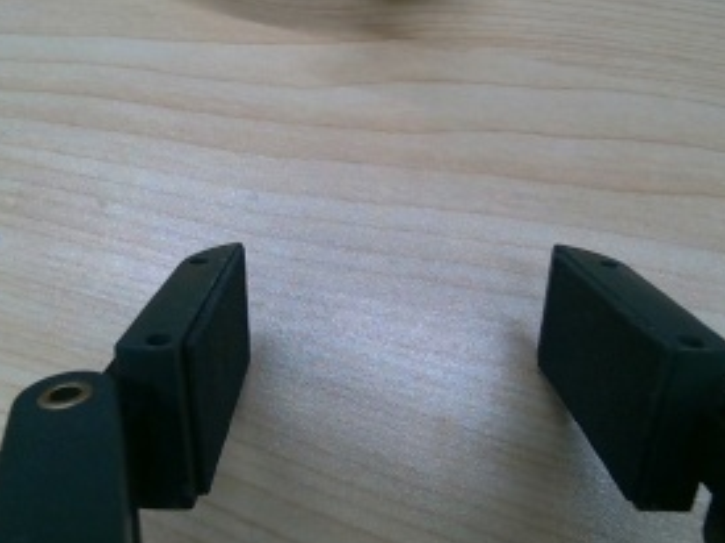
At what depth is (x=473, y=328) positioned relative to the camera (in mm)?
113

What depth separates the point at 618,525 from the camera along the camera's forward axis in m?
0.097

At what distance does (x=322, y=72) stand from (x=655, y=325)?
0.104 meters

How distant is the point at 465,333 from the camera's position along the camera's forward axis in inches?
4.43

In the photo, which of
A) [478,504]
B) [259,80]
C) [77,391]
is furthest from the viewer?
[259,80]

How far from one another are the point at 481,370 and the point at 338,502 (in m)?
0.036

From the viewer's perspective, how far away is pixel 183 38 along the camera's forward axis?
0.150 m

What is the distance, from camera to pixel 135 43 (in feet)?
0.487

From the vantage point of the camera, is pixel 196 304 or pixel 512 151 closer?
pixel 196 304

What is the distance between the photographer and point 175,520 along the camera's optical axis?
0.095 meters

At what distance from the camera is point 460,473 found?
100mm

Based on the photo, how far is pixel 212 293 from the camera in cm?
7.9

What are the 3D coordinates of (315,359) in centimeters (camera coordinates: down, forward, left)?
(1.7, 10.9, 0.9)

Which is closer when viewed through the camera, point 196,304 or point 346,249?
point 196,304

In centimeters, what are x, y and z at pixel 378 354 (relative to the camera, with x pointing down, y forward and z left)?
(1.6, 11.0, -0.3)

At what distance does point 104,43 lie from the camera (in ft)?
0.487

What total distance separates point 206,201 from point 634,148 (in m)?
0.100

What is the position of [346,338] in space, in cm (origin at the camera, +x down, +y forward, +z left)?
(1.3, 11.1, 0.3)

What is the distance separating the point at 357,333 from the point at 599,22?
4.47 inches

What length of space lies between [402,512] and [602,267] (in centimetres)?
5.2

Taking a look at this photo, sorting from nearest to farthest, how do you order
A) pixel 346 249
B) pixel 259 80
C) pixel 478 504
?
1. pixel 478 504
2. pixel 346 249
3. pixel 259 80

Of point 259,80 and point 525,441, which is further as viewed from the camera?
point 259,80
